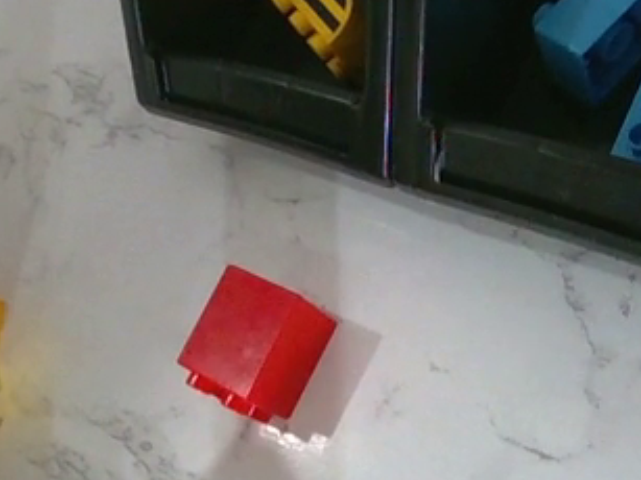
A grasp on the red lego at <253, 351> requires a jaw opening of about 4.2 cm.
